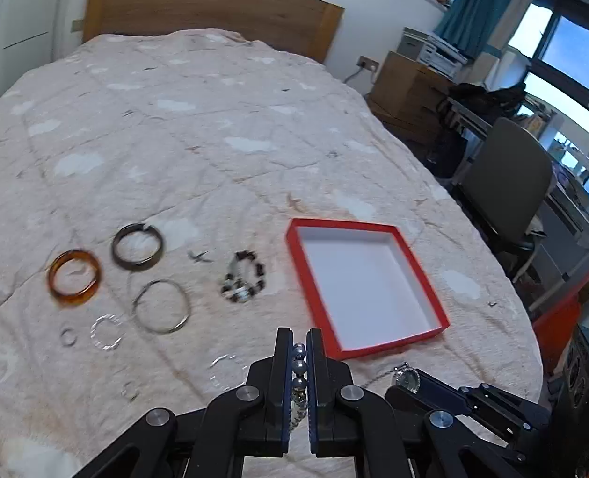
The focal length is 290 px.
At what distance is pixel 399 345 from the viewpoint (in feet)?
1.103

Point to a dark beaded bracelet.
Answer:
(243,277)

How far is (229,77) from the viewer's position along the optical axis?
958mm

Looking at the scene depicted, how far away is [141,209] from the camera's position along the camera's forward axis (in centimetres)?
38.4

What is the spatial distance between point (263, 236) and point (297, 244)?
0.060m

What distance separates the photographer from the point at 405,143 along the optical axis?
1.825 meters

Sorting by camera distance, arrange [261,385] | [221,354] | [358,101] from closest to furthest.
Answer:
[261,385]
[221,354]
[358,101]

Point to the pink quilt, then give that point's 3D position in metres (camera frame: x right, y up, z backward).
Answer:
(199,141), at (-0.202, 0.212, -0.571)

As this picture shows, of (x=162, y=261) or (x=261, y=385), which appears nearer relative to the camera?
(x=261, y=385)

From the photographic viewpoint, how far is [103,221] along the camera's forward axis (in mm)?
346

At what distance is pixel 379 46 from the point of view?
1.639m

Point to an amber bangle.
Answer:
(75, 277)

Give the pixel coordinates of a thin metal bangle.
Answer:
(162, 305)

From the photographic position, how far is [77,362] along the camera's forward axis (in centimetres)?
22.1

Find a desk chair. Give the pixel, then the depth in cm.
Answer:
[503,178], 97.9 cm

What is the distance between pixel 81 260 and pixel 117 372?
0.150 m

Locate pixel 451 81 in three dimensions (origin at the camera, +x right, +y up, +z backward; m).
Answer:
(1.033, 1.082, -1.509)

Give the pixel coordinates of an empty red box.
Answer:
(316, 272)

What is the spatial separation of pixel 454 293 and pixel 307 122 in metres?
0.637

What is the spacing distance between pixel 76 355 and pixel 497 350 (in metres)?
0.623

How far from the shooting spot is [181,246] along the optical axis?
1.181 ft

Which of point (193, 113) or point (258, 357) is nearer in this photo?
point (258, 357)

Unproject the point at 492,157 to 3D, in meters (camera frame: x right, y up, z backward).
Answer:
(0.867, 0.381, -1.018)
